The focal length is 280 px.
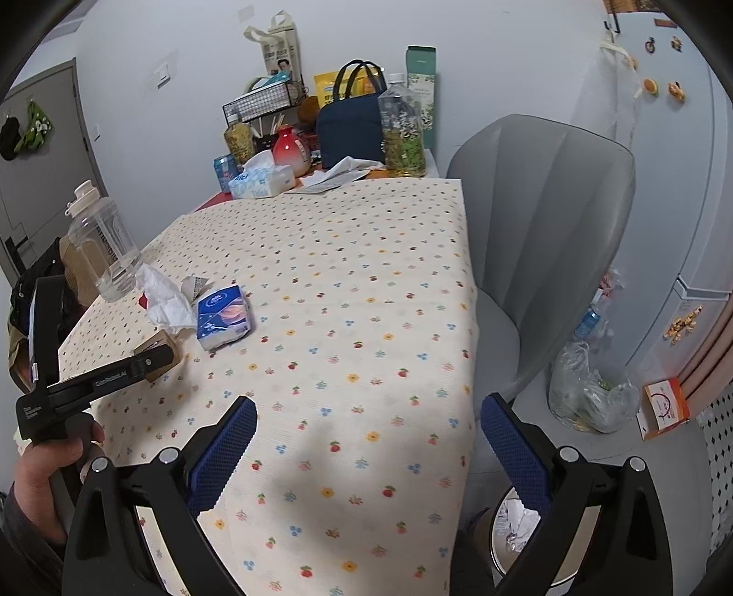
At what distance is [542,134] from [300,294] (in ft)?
1.975

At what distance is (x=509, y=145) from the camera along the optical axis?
526mm

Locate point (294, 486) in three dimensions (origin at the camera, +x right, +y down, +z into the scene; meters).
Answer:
(-0.046, 0.118, 0.146)

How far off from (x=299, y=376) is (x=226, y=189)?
0.711 m

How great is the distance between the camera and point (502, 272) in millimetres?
633

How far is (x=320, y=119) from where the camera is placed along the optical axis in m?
0.589

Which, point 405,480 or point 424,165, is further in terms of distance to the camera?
point 424,165

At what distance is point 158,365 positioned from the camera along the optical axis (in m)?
0.193

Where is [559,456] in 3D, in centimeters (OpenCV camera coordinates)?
(5.7, 4.5, 5.9)

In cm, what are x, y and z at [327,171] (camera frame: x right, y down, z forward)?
(-9.5, -30.8, 64.1)

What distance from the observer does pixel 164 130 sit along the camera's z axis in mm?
896

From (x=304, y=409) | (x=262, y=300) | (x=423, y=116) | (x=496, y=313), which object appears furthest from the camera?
(x=423, y=116)

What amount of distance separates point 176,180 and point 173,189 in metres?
0.065

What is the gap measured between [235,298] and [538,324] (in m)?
0.514

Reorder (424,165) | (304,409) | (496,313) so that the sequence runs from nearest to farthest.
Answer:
1. (304,409)
2. (424,165)
3. (496,313)

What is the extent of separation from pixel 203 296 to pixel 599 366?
1122 mm

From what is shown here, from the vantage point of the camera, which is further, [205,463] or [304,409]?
[304,409]

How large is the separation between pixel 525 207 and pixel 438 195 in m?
0.230

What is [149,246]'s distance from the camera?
53.1 cm

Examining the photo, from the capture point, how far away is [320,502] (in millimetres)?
137

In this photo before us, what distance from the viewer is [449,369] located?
0.664 feet

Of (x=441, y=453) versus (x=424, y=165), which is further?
(x=424, y=165)

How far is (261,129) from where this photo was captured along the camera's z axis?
772 millimetres
